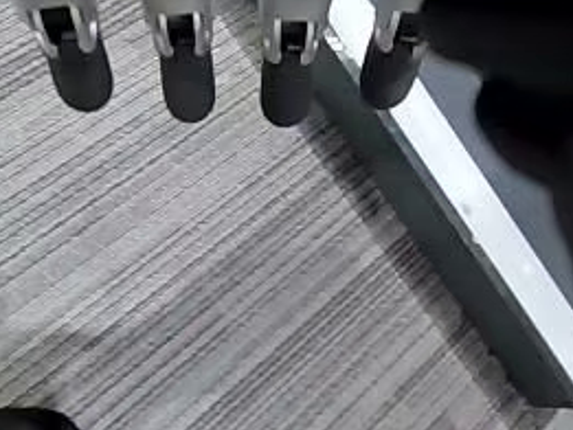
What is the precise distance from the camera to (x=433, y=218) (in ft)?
2.193

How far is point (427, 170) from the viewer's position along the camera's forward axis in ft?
2.016

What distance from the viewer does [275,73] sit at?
0.177m

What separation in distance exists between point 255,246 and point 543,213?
0.277 metres

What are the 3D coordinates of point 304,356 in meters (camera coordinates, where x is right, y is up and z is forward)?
(0.017, -0.145, 0.689)

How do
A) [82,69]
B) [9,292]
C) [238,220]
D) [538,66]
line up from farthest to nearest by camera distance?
[238,220] → [9,292] → [82,69] → [538,66]

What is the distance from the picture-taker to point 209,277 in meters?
0.666

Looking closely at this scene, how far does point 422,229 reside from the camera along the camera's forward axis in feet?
2.351

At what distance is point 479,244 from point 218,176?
0.261 metres

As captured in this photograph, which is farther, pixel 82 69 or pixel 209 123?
pixel 209 123

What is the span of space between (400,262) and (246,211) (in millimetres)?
186

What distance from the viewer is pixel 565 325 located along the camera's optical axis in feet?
2.066

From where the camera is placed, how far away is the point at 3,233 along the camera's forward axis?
601mm

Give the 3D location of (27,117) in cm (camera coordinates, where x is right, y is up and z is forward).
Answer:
(-23.4, 8.7, 62.8)

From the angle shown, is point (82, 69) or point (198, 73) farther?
point (198, 73)

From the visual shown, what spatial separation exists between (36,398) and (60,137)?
0.772 feet

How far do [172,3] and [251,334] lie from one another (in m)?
0.531

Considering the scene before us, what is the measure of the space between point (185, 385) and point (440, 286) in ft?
1.016

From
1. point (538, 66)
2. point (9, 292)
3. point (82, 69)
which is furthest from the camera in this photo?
point (9, 292)

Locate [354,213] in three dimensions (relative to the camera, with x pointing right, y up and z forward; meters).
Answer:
(0.073, 0.001, 0.744)

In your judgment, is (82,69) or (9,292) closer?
(82,69)

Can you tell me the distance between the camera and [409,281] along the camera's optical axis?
2.477ft

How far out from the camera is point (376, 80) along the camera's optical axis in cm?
17.4
